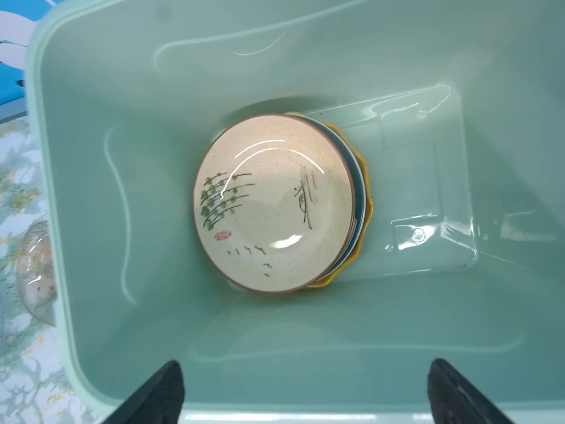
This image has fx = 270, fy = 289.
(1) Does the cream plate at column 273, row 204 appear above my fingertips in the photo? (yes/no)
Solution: Yes
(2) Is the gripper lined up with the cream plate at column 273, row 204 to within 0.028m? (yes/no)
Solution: No
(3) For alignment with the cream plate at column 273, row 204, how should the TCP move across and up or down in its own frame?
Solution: Left: 0.028m / down: 0.026m
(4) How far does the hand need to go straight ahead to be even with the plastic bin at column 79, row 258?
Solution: Approximately 0.088m
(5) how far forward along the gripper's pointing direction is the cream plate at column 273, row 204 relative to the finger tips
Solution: Approximately 0.207m
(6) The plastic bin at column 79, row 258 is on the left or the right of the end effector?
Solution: Left
